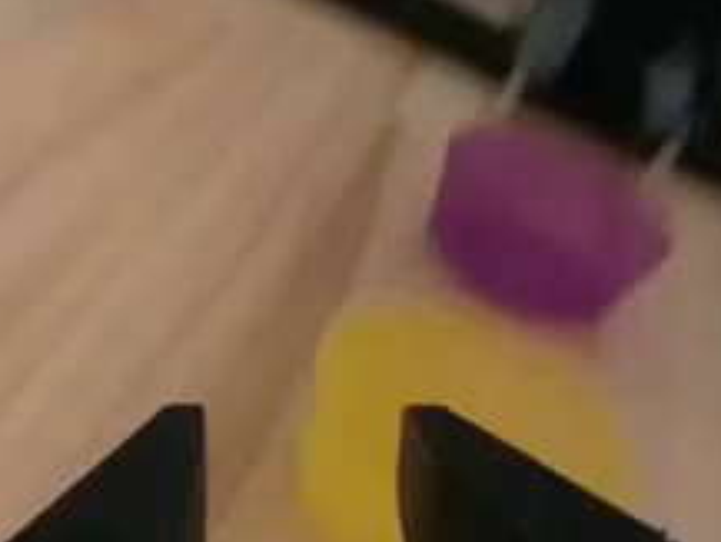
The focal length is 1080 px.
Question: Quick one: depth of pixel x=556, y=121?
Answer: 74.1 centimetres

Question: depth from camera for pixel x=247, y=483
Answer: 37.0 centimetres

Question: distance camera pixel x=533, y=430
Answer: 41.8 centimetres

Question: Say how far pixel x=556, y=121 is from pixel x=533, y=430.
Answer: 36.6 centimetres

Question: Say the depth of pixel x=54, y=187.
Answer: 45.8 centimetres

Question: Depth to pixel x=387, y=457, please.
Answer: 37.0 centimetres

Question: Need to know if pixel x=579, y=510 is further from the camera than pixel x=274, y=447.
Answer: no

